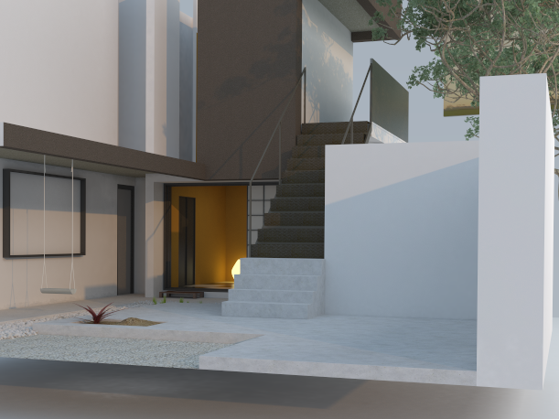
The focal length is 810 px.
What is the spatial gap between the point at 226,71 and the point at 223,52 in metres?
0.32

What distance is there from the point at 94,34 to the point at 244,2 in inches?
106

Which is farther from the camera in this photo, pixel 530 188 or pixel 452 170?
pixel 452 170

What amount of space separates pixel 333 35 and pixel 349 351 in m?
9.36

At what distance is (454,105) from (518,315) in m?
19.3

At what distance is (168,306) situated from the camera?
38.3 feet

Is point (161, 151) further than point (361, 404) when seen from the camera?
Yes

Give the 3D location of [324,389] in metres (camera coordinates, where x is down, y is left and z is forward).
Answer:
(2.10, -0.52, 9.32)

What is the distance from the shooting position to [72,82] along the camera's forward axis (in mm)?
13523

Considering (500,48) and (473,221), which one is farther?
(500,48)

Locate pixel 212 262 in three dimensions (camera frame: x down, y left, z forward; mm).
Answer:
(1087, 1371, 16658)

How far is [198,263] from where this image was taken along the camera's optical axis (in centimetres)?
1601

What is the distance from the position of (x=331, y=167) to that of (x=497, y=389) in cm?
353

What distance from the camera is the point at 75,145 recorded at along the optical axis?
10140 mm

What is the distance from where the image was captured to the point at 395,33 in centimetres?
1587

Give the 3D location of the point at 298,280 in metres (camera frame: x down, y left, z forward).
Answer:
(0.92, -0.25, 10.43)

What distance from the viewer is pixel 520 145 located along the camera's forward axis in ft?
19.8

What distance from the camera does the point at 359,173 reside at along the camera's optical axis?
417 inches

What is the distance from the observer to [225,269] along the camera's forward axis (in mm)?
17273

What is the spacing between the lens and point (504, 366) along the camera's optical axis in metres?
6.00

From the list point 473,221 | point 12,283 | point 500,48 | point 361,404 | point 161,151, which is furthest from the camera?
point 161,151

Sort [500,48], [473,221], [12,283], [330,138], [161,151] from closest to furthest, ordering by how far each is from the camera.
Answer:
[473,221] < [500,48] < [12,283] < [330,138] < [161,151]

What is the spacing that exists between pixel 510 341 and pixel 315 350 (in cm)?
187
